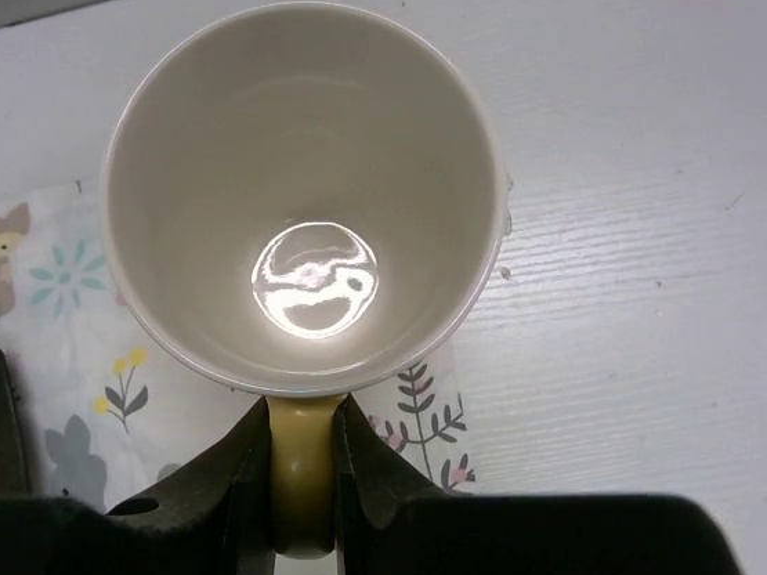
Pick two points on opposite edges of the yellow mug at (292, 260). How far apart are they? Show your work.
True span: about 7.3 cm
Endpoints: (108, 153), (437, 344)
Span in pixels = sqrt((437 - 108)^2 + (344 - 153)^2) = 380 px
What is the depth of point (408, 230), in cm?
13.8
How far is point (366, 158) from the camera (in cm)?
13.7
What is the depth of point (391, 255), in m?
0.149
